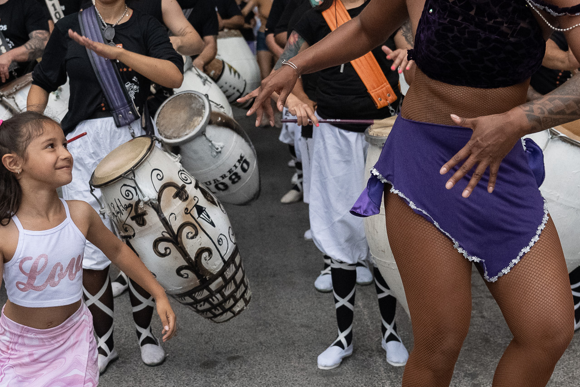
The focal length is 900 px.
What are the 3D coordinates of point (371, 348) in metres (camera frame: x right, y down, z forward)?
(0.43, 0.80, 4.71)

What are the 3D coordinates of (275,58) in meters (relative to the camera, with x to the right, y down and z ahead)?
(-0.15, -1.34, 8.81)

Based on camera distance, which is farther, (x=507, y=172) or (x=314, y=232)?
(x=314, y=232)

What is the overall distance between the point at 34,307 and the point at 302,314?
255cm

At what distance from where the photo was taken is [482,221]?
271 centimetres

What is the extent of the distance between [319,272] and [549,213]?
10.0 feet

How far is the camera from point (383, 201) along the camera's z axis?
3.16 metres

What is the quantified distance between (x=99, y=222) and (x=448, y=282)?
1.20 m

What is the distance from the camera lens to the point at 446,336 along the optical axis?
2860 mm

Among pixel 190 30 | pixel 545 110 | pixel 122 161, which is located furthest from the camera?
pixel 190 30

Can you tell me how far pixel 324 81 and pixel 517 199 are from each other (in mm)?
1974

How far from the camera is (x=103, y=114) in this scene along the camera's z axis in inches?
175

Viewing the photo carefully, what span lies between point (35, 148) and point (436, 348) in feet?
4.68

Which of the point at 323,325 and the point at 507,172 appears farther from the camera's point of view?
the point at 323,325

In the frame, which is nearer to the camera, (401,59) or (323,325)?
(401,59)

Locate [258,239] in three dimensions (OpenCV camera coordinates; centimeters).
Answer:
(-24, 35, 687)

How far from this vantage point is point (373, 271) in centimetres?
481

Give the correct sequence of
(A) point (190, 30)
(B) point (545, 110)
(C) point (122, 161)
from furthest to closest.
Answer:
(A) point (190, 30) → (C) point (122, 161) → (B) point (545, 110)

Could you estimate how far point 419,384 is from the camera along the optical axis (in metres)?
2.96

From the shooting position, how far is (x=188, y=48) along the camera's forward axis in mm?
4871

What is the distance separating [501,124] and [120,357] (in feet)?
9.34

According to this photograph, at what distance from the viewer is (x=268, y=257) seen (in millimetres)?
6402

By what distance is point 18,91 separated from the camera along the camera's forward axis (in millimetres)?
5789
